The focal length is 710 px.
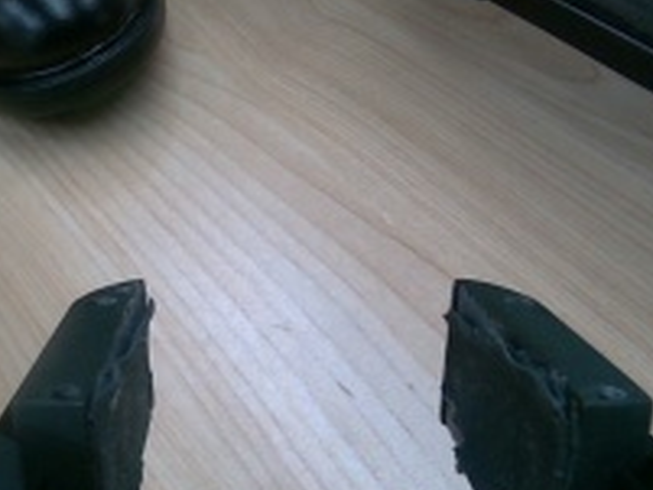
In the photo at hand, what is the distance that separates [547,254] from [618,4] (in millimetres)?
100

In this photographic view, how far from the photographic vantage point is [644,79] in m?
0.250

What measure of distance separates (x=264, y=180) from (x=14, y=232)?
0.272ft

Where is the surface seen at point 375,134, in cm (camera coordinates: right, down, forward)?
(1.5, -3.6, 24.2)

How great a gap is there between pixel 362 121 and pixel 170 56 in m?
0.079

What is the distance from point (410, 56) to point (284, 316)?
0.115 metres

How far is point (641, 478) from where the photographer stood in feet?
0.244

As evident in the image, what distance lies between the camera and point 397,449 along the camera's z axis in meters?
0.179

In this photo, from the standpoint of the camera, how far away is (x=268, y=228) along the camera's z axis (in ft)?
0.720

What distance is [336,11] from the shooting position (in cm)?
27.9

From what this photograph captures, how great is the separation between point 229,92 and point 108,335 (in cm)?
18.5

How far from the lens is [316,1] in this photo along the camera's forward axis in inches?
11.14

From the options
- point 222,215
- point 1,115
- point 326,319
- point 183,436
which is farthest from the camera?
point 1,115

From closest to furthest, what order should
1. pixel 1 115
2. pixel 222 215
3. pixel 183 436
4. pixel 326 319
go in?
pixel 183 436, pixel 326 319, pixel 222 215, pixel 1 115

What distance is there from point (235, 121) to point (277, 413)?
0.357 ft

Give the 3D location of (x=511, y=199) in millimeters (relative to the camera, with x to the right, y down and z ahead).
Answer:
(56, -13, 225)

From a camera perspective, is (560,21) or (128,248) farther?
(560,21)

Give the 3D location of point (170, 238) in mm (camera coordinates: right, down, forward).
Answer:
(-49, -2, 217)

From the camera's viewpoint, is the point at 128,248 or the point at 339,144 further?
the point at 339,144

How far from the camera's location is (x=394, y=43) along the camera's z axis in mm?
268

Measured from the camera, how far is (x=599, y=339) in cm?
19.8

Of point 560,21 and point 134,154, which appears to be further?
point 560,21

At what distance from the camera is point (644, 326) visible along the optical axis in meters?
0.200
